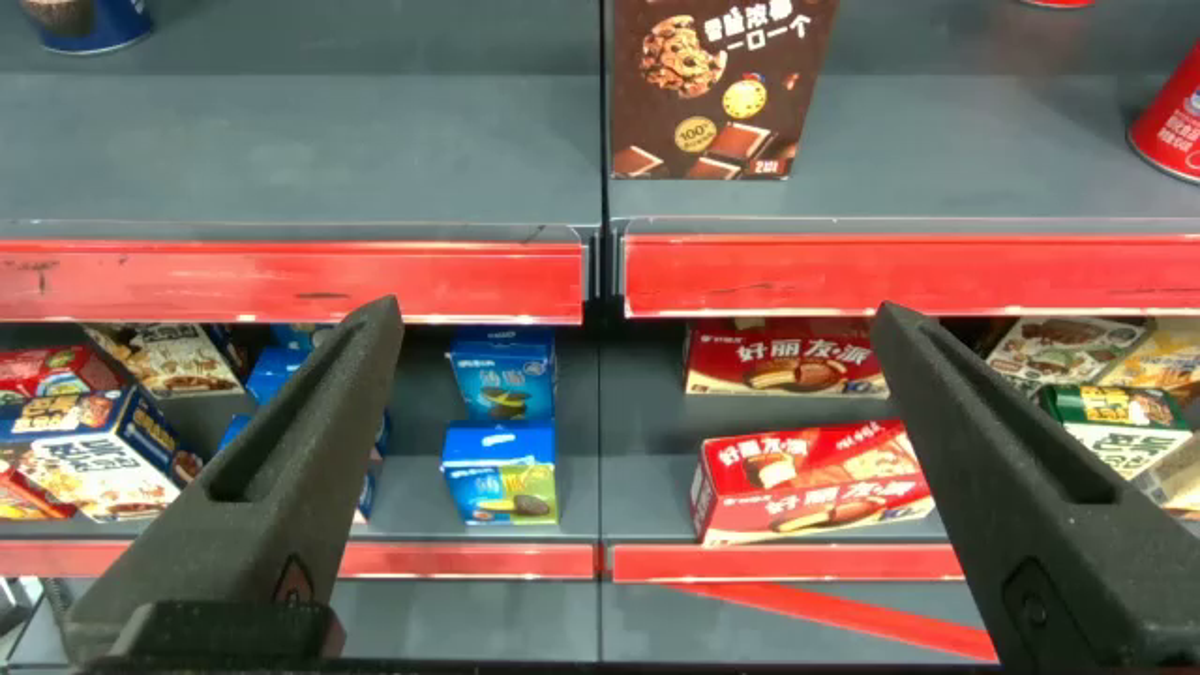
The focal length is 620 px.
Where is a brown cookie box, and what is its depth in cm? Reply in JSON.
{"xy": [722, 85], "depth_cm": 26.7}
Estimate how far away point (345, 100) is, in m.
0.339
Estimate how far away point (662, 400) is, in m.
0.637
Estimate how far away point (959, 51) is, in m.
0.368
